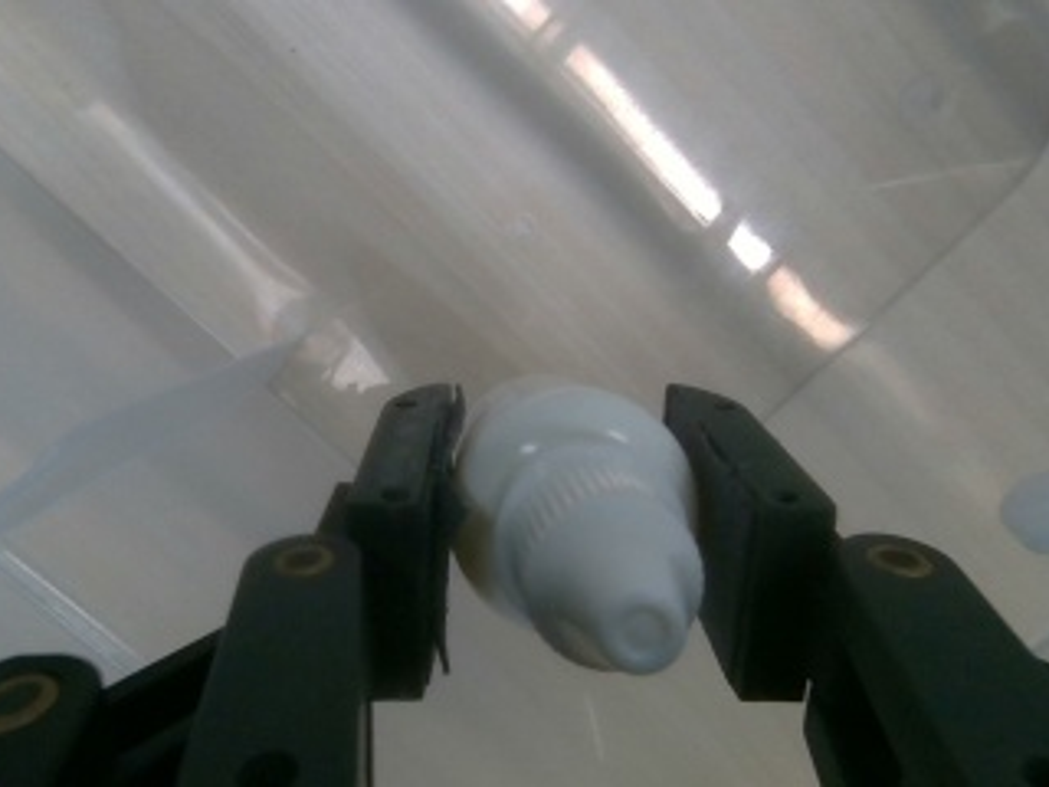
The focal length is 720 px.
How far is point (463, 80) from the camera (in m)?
0.155
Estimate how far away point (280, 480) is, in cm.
17.8
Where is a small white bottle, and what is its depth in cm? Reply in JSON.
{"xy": [575, 549], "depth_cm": 7.1}
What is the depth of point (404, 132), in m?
0.157
